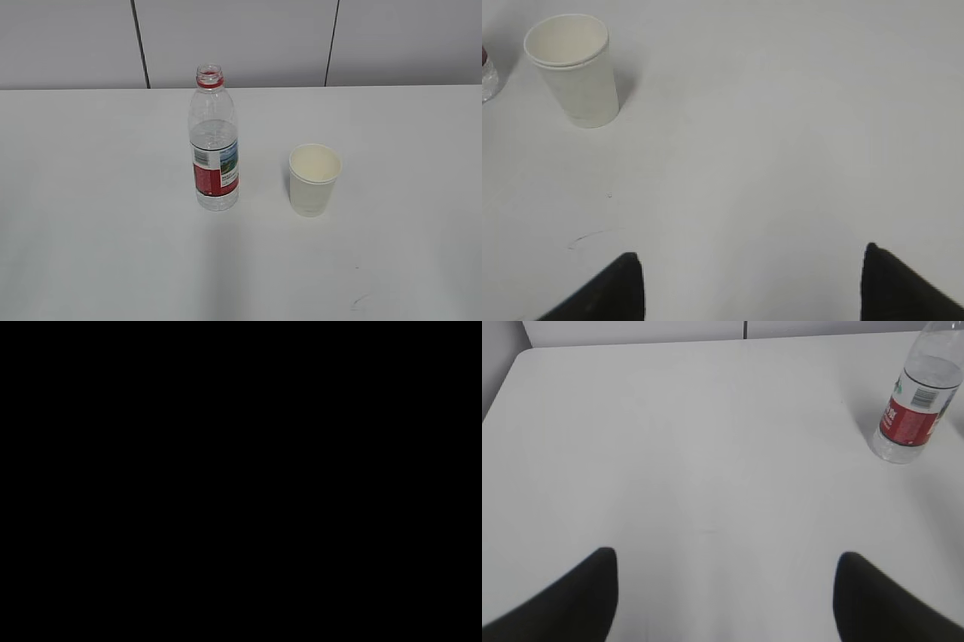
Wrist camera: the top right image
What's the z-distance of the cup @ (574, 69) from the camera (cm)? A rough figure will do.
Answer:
37
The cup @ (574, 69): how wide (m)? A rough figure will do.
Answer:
0.07
